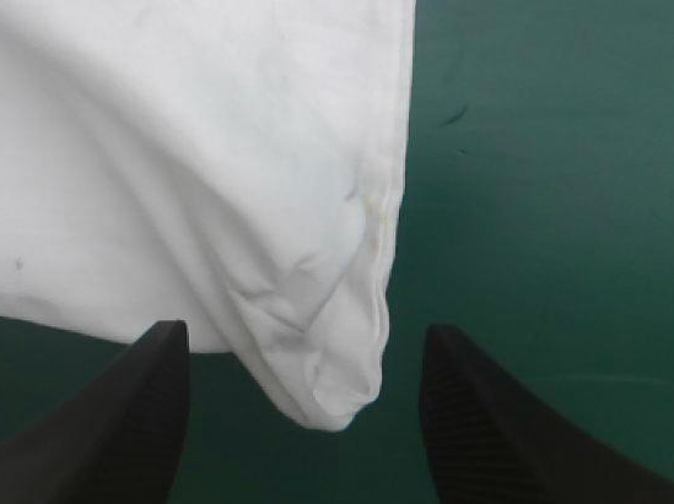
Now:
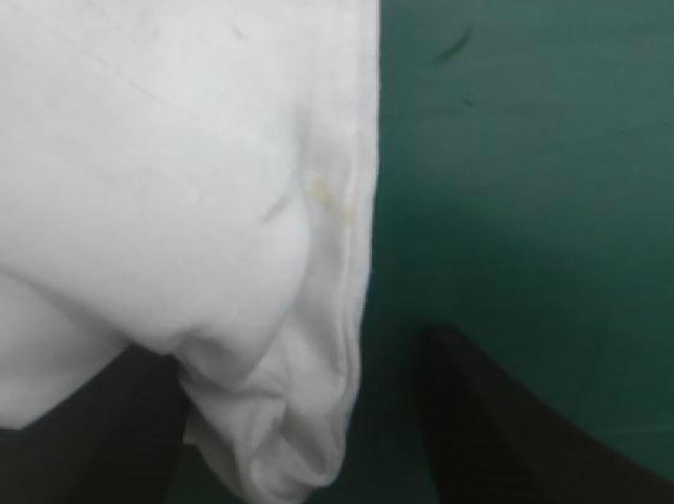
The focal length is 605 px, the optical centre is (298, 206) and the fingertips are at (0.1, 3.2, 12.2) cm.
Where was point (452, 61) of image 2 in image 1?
[454, 125]
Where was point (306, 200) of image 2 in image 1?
[361, 200]
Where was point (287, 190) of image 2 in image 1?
[355, 188]
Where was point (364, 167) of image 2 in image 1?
[394, 187]
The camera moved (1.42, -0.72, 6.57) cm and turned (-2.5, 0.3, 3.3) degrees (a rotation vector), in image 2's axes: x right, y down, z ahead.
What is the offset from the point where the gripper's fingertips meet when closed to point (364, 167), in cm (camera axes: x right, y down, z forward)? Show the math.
In image 1: (394, 187)
Lens distortion: small
Without the rotation = (394, 187) rotated by (2.5, -0.3, -3.3) degrees = (389, 155)
Parallax in x = 389 - 364 = 25 px
Pixels from centre = 389 - 298 = 91 px
Depth = (focal length * move right - pixels from centre * move ahead) / parallax = (605 * 1.42 - 91 * 6.57) / 25 = (859.1 - 597.87) / 25 = 261.23 / 25 = 10.4 cm
Right of the camera = (x - centre x) * depth / focal length = (364 - 298) * 10.4 / 605 = 1.1 cm
Down from the camera = (y - centre y) * depth / focal length = (167 - 206) * 10.4 / 605 = -0.7 cm
Offset = (right, down, depth) - fingertips = (1.1, -0.7, 10.4) - (0.1, 3.2, 12.2) = (1.0, -3.9, -1.8) cm
Between the fingers? no
